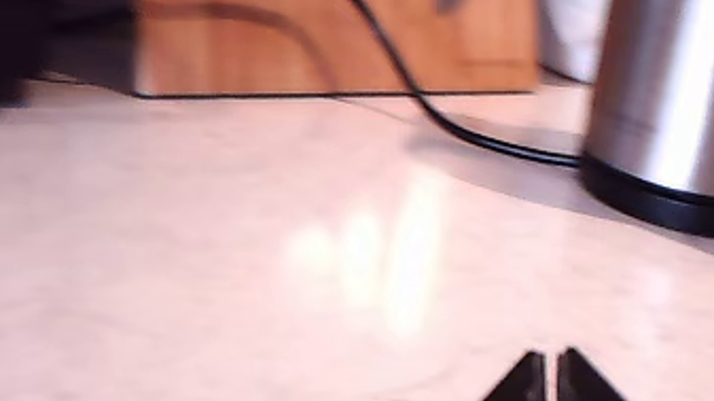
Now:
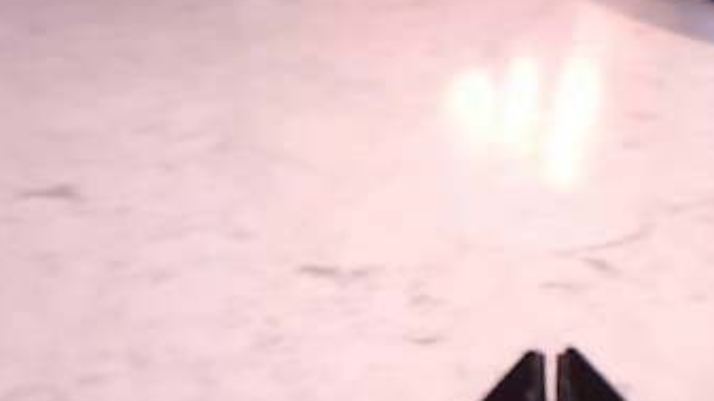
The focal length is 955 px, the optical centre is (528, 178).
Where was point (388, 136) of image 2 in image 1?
[215, 296]
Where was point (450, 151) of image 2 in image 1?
[273, 308]
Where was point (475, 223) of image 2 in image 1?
[292, 374]
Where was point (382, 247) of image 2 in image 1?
[201, 400]
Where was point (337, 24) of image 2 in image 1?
[174, 189]
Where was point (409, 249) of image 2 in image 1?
out of view
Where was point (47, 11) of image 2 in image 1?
out of view
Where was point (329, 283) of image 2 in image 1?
out of view
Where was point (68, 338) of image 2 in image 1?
out of view
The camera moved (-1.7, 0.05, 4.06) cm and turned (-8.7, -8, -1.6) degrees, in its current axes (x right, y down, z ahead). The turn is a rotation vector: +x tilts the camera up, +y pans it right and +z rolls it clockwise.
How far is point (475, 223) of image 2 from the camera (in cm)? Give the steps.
Same point in image 1: (292, 374)
Lens distortion: small
Without the rotation = (292, 374) rotated by (8.7, 8, 1.6) degrees = (430, 219)
Shift in x = 430 - 475 = -45 px
Pixels from centre = 430 - 528 = -98 px
Depth = (focal length × move right - pixels from centre × move ahead) / shift = (955 × (-1.7) - (-98) × 4.06) / (-45) = (-1623.5 - (-397.88)) / (-45) = -1225.62 / (-45) = 27.2 cm
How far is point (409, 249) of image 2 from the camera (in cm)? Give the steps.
Same point in image 1: out of view, so can't triangulate
Estimated depth ≈ 25.9 cm
